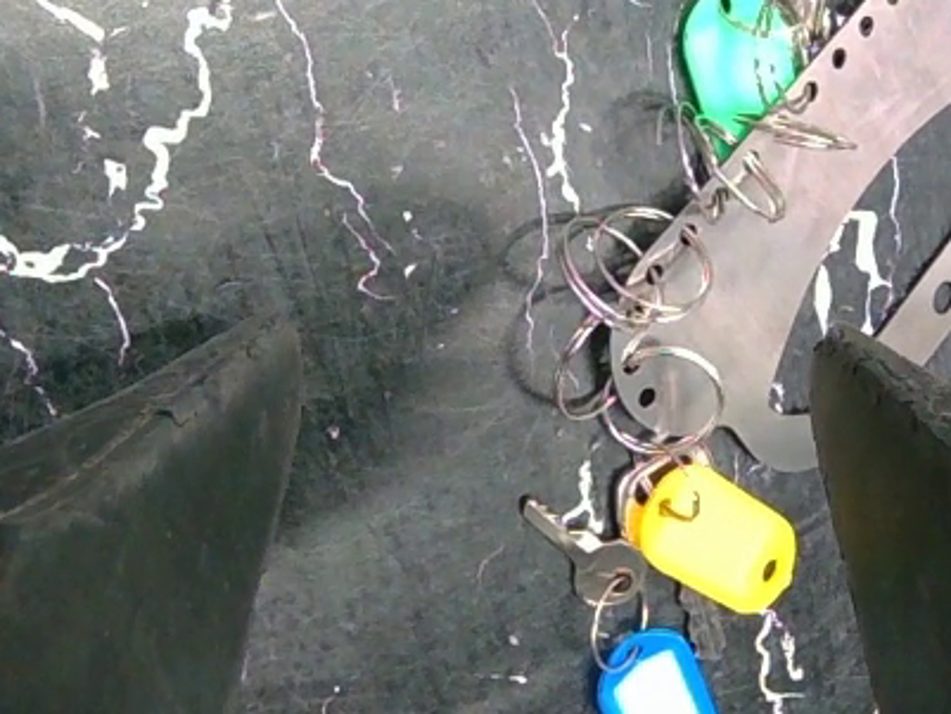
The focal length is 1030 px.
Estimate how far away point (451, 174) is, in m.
0.175
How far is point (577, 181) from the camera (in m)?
0.187
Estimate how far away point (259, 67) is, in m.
0.156
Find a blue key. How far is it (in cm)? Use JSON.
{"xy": [658, 710], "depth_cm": 20.9}
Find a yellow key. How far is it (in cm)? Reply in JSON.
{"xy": [700, 527], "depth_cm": 20.6}
